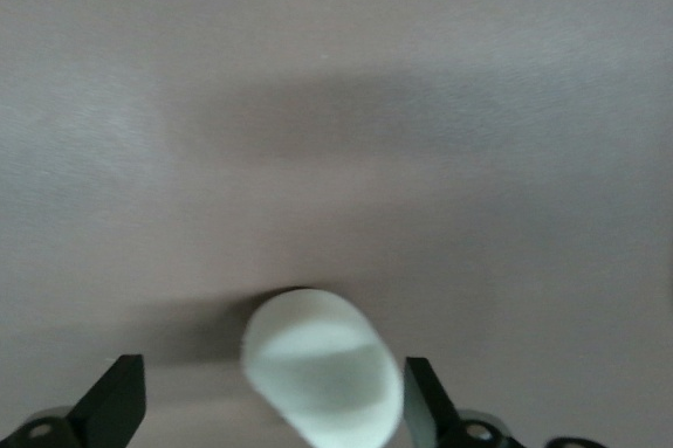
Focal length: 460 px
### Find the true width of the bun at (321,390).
4.4 cm.

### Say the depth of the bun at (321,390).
15.6 cm.

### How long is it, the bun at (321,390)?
6.7 cm.

